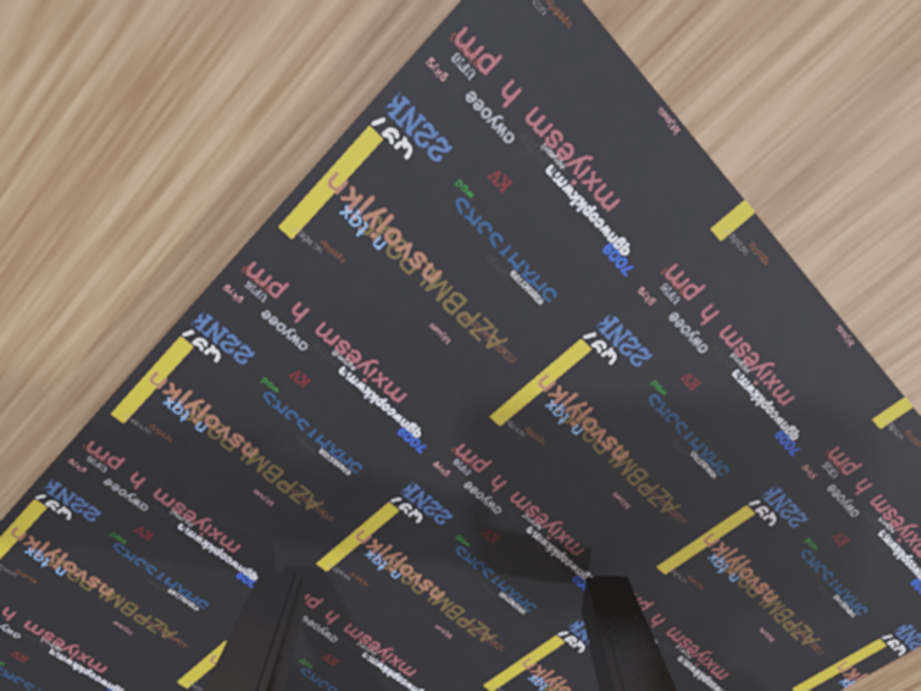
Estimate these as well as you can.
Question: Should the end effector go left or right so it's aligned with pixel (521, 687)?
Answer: right

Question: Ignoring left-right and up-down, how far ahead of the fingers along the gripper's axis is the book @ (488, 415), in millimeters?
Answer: 7 mm

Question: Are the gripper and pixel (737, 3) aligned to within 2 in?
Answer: no

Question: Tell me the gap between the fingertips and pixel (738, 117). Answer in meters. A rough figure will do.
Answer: 0.10 m

